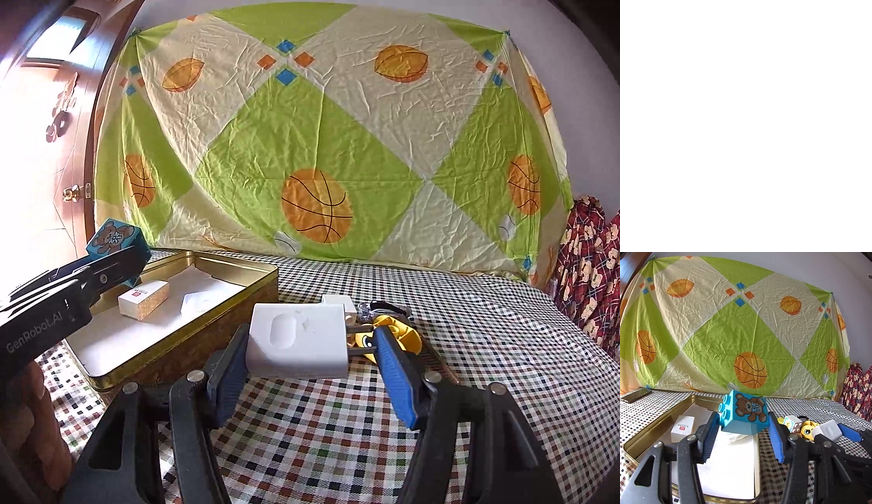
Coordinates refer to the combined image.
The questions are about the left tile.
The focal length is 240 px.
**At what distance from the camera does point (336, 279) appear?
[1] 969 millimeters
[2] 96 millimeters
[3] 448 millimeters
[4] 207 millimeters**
3

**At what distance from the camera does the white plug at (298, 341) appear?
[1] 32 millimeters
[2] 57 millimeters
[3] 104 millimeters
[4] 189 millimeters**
3

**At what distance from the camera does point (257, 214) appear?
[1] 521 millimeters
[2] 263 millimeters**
1

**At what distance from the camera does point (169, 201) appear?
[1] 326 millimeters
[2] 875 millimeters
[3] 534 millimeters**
3

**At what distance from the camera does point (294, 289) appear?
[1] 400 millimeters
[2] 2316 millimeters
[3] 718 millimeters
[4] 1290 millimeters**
1

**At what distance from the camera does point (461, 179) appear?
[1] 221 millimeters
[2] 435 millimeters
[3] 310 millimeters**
2

